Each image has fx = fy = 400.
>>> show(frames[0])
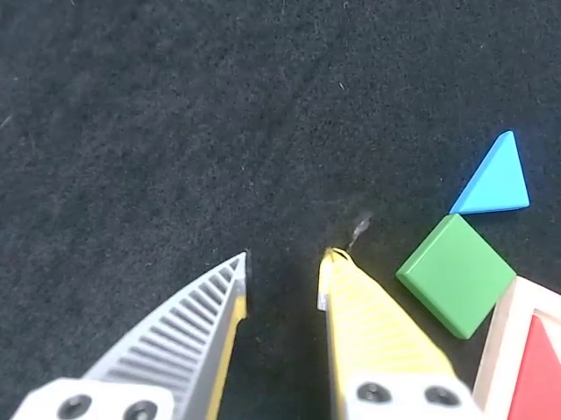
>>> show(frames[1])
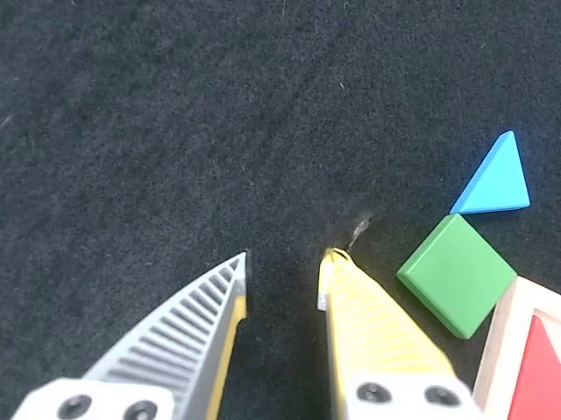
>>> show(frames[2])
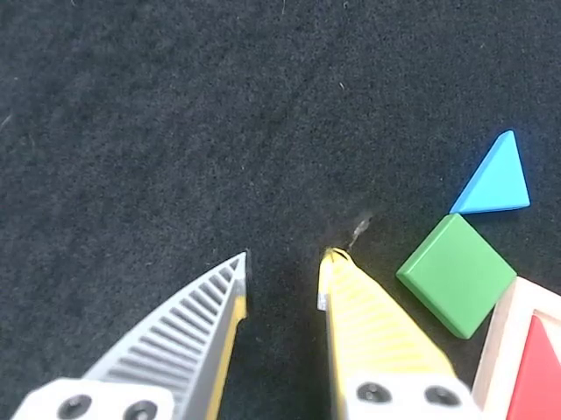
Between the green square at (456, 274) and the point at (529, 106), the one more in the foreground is the green square at (456, 274).
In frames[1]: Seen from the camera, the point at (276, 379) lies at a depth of 141 mm.
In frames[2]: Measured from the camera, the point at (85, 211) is 141 mm away.
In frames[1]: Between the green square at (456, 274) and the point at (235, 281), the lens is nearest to the point at (235, 281).
